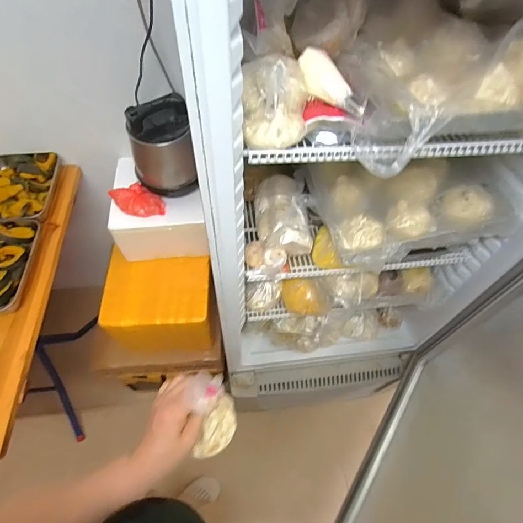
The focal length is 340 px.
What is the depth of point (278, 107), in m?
0.43
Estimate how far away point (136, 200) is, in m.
0.90
